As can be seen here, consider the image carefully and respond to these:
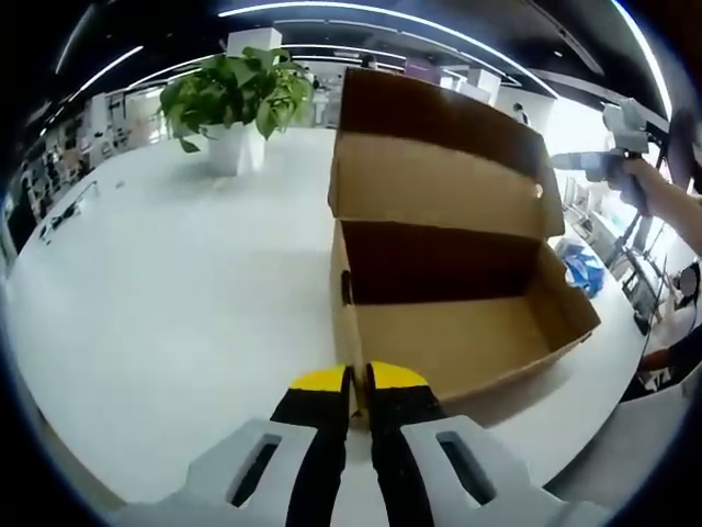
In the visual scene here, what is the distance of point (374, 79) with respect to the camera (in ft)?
0.560

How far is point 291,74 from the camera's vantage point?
376 mm

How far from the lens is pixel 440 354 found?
0.201 m

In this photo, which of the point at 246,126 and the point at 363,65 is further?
the point at 363,65

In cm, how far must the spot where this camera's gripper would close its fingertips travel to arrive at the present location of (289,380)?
9.2

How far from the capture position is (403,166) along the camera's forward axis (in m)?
0.212

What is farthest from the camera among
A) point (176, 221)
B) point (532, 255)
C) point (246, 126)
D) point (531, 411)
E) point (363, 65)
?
point (363, 65)

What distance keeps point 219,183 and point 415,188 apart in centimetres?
41.9

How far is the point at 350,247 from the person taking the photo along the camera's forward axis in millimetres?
211

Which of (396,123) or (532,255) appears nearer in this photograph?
(396,123)

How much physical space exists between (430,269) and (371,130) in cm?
15.4

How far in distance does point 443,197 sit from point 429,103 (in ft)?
0.335

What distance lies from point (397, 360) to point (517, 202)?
0.789 ft

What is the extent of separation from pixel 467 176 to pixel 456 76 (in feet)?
21.732

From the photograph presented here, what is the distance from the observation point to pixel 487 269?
0.812 ft

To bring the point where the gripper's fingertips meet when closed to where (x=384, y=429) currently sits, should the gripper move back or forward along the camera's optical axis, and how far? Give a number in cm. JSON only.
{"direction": "back", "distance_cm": 6.6}

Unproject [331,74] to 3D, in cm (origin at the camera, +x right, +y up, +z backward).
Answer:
(-75.5, 504.3, -471.5)

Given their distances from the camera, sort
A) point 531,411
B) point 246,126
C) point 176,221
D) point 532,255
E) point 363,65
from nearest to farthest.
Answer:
point 531,411
point 532,255
point 176,221
point 246,126
point 363,65

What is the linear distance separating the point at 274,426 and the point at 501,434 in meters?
0.220

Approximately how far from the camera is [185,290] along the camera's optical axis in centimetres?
21.6

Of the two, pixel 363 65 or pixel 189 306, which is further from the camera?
pixel 363 65

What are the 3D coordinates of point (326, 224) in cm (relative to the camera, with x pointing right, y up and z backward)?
(-5.1, 5.6, -34.9)

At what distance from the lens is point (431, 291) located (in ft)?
0.827

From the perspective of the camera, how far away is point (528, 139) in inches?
8.66

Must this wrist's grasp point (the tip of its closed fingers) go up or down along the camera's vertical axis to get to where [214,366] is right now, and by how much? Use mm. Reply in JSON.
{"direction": "down", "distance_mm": 45}

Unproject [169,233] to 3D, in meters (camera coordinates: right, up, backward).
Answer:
(-0.309, 0.046, -0.281)

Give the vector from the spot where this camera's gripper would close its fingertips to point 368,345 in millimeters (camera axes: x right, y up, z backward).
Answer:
(10, -26, -79)
